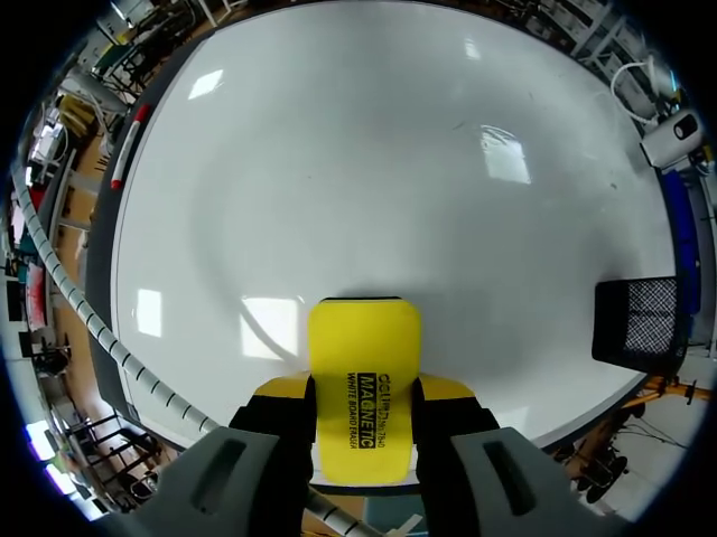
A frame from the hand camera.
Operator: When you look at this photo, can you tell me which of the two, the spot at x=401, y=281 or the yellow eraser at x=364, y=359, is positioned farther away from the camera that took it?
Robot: The spot at x=401, y=281 is farther.
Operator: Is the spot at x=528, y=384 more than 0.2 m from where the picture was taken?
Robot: No
